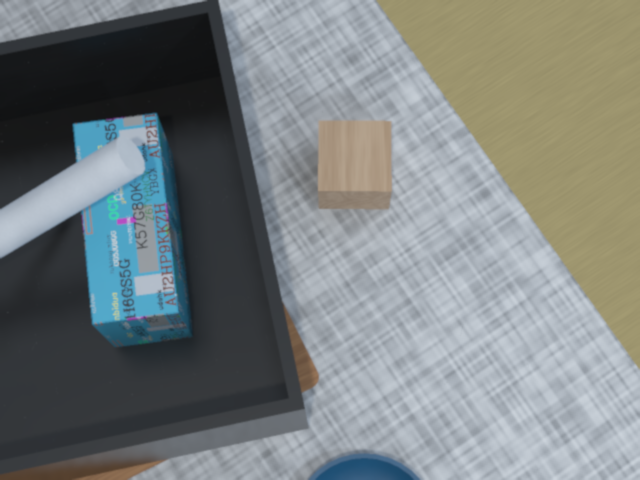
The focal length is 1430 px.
Operator: What is the depth value of the box at x=135, y=241 (centimetres)? Answer in a sentence.
Robot: It's roughly 87.3 cm from the lens.
Operator: please estimate depth for the block at x=354, y=164
In centimetres, please. Answer in a sentence.
Robot: The block at x=354, y=164 sits about 93.3 cm away.
Operator: Of the point at x=216, y=179 and the point at x=23, y=227, which is a longer way from the camera? Answer in a sentence.
Robot: The point at x=216, y=179 is more distant.
Operator: Need depth of the point at x=338, y=180 from the camera. In centimetres, please. Tell me briefly.
Robot: Roughly 93.0 cm.
Operator: Has the point at x=454, y=467 got more than 60 cm of space between it and the camera?
Robot: Yes
